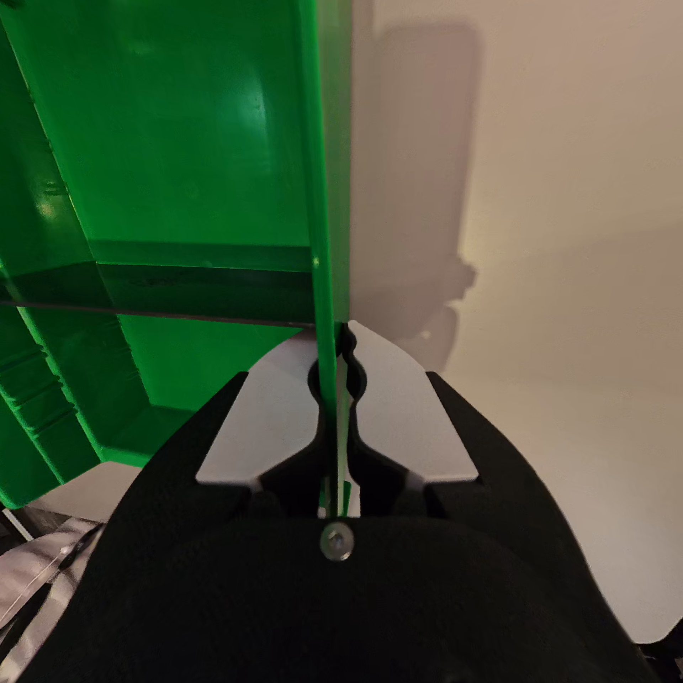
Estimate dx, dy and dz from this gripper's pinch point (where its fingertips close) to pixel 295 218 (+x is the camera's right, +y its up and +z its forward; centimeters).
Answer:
(-2.4, 6.0, 1.1)

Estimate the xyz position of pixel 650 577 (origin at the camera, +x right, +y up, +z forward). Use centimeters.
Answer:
(23.9, -18.3, 22.2)

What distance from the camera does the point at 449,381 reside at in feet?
0.62

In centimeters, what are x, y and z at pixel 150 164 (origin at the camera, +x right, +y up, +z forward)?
(-10.7, 9.9, 16.0)

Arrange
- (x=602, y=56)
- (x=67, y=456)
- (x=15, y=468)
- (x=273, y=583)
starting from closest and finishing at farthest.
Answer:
1. (x=273, y=583)
2. (x=602, y=56)
3. (x=15, y=468)
4. (x=67, y=456)

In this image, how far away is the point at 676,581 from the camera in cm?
21.9

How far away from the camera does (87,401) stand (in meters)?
0.20

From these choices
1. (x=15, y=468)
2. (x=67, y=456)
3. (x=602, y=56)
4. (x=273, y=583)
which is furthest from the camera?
(x=67, y=456)

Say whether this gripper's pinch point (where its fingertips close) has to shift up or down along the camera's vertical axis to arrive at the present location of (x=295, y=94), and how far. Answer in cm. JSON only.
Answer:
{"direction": "up", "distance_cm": 10.8}

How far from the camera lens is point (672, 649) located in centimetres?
100.2

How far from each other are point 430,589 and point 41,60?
0.889 ft

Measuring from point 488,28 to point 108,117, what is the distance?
188 mm

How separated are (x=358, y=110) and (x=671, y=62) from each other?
120mm

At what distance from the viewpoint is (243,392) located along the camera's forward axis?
0.09 meters

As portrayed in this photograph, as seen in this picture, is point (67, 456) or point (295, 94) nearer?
point (295, 94)

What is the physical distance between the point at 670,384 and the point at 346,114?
0.713 ft

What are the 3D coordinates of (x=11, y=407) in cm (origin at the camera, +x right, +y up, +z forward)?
(-19.4, -3.9, 16.8)

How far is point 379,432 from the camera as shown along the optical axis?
0.07 meters

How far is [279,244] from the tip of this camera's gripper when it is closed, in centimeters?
6.2

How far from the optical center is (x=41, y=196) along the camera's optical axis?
0.545 ft

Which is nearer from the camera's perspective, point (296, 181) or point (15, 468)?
point (296, 181)

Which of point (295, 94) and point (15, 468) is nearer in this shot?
point (295, 94)

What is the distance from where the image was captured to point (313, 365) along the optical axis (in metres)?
0.10

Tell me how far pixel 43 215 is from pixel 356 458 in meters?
0.23

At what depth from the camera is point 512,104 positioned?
0.404 feet

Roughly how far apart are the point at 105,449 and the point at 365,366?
8.99 inches

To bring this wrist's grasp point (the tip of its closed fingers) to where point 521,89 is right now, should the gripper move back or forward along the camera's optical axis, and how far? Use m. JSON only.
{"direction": "back", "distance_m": 0.025}
